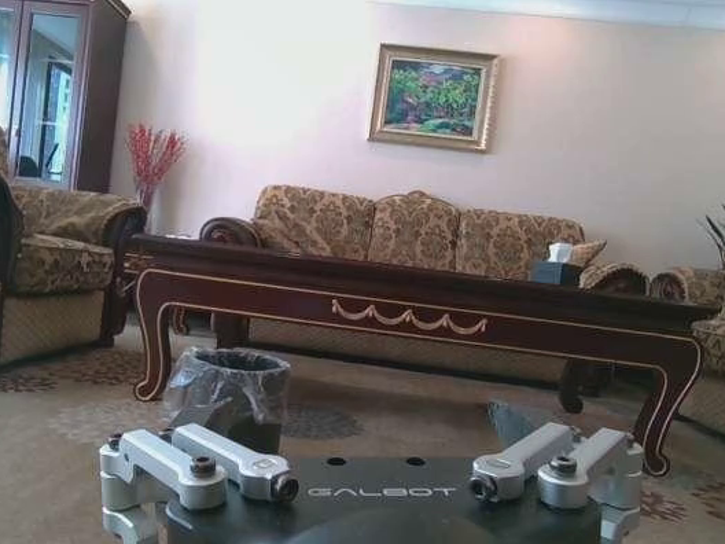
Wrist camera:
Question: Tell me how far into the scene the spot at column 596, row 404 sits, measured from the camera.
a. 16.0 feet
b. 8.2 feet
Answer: b.

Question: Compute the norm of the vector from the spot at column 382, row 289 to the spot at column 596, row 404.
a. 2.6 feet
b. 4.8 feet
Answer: b.

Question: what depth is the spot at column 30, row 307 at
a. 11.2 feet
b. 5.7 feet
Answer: b.

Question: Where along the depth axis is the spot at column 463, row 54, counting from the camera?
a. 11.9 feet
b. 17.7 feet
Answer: a.

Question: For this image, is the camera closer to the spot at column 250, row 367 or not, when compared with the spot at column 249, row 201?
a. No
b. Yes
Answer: b.

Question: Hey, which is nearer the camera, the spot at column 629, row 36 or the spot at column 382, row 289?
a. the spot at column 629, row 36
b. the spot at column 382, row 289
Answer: b.

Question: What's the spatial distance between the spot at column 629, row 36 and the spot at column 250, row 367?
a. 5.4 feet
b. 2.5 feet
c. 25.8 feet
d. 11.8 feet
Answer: d.

